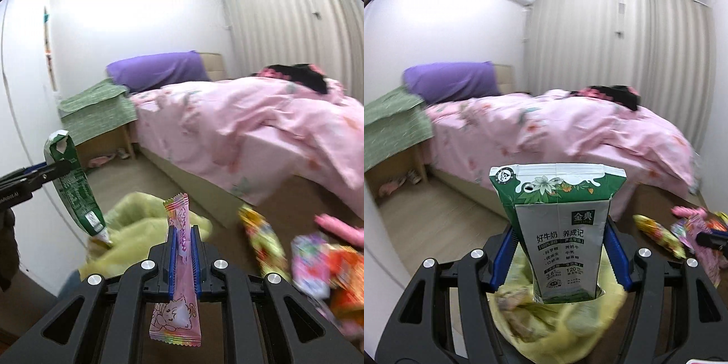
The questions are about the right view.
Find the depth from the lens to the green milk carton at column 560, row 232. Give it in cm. 10.1 cm.
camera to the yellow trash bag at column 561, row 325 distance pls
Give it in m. 0.178 m.
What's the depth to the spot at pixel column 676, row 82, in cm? 139.1 cm.
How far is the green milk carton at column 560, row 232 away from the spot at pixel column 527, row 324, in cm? 20.4 cm.
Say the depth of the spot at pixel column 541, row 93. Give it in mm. 2397 mm.
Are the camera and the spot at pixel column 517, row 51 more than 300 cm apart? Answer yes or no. No.
